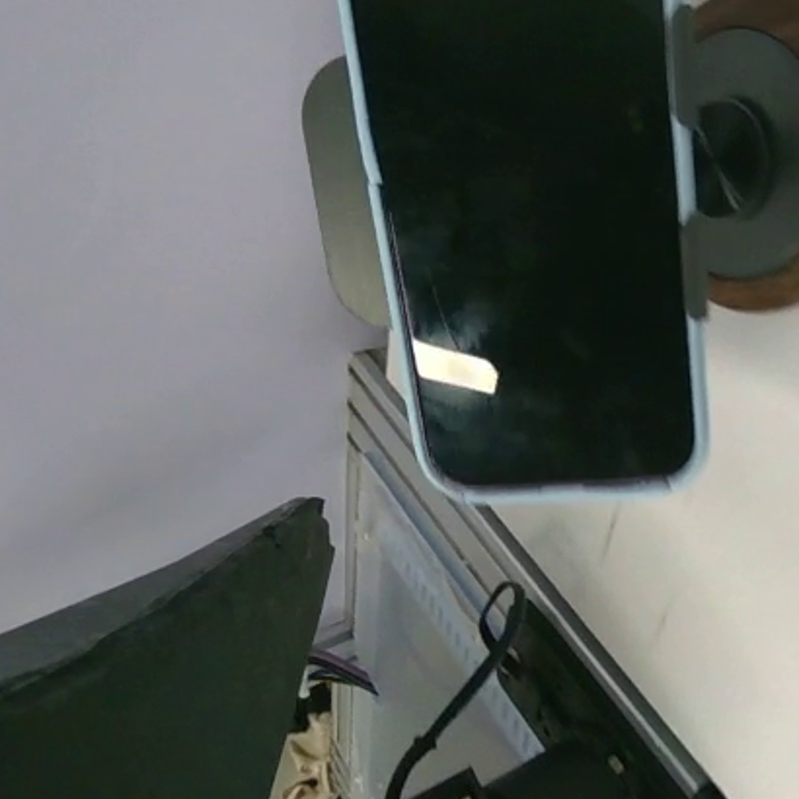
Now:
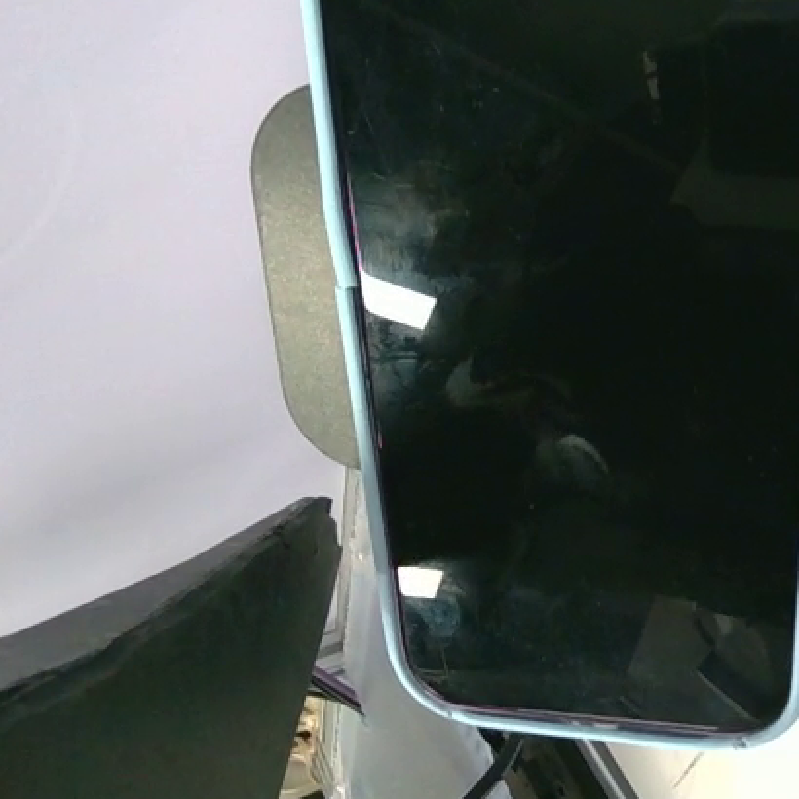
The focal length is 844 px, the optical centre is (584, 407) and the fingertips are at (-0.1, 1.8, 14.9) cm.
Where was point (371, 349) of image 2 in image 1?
[394, 227]
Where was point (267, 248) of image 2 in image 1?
[316, 180]
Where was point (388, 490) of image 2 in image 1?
[412, 323]
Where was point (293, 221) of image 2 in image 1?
[333, 153]
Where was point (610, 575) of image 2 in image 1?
[569, 386]
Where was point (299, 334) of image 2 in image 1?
[340, 232]
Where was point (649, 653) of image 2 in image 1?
[602, 440]
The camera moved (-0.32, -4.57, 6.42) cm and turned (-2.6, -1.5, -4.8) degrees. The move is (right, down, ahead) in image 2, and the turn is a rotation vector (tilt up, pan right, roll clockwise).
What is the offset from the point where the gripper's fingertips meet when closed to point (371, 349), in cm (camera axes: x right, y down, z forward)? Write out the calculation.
Same point in image 1: (394, 227)
Lens distortion: small
With the camera's turn undone = (394, 227) rotated by (2.6, 1.5, 4.8) degrees = (432, 173)
Parallax in y = 173 - 349 = -176 px
Pixels from centre = 173 - 407 = -234 px
Depth = (focal length * move down - pixels from centre * move ahead) / parallax = (844 * (-4.57) - (-234) * 6.42) / (-176) = (-3857.08 - (-1502.28)) / (-176) = -2354.8 / (-176) = 13.4 cm
Right of the camera = (x - centre x) * depth / focal length = (371 - 584) * 13.4 / 844 = -3.4 cm
Down from the camera = (y - centre y) * depth / focal length = (349 - 407) * 13.4 / 844 = -0.9 cm
Offset = (right, down, depth) - fingertips = (-3.4, -0.9, 13.4) - (-0.1, 1.8, 14.9) = (-3.3, -2.7, -1.5) cm
Between the fingers? no
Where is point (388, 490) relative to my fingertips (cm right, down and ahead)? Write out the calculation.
Same point in image 1: (412, 323)
Lens distortion: small
With the camera's turn undone = (412, 323) rotated by (2.6, 1.5, 4.8) degrees = (443, 271)
Parallax in y = 271 - 490 = -219 px
Pixels from centre = 271 - 407 = -136 px
Depth = (focal length * move down - pixels from centre * move ahead) / parallax = (844 * (-4.57) - (-136) * 6.42) / (-219) = (-3857.08 - (-873.12)) / (-219) = -2983.96 / (-219) = 13.6 cm
Right of the camera = (x - centre x) * depth / focal length = (388 - 584) * 13.6 / 844 = -3.2 cm
Down from the camera = (y - centre y) * depth / focal length = (490 - 407) * 13.6 / 844 = 1.3 cm
Offset = (right, down, depth) - fingertips = (-3.2, 1.3, 13.6) - (-0.1, 1.8, 14.9) = (-3.1, -0.5, -1.3) cm
Between the fingers? maybe
